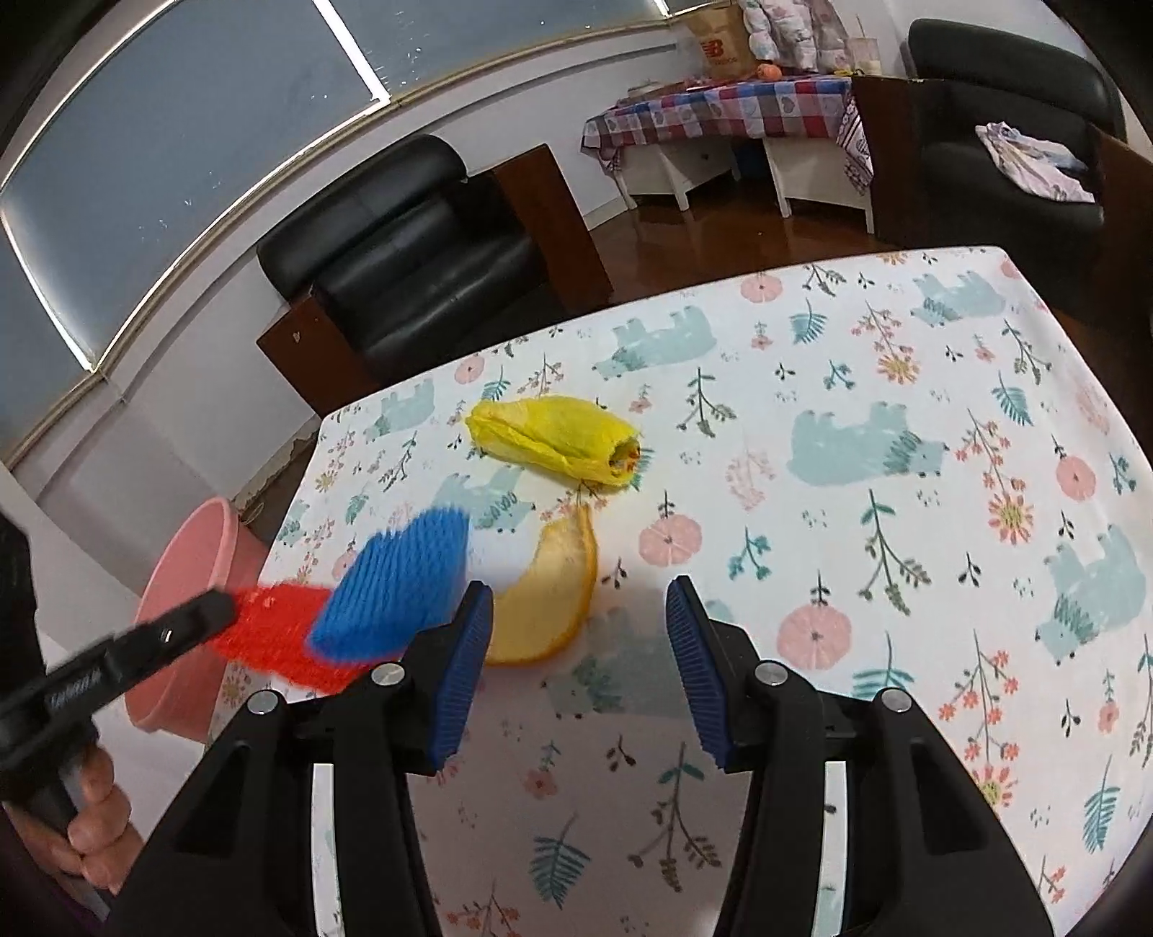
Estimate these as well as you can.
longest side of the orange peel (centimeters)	6.0
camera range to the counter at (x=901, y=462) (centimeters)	13.0
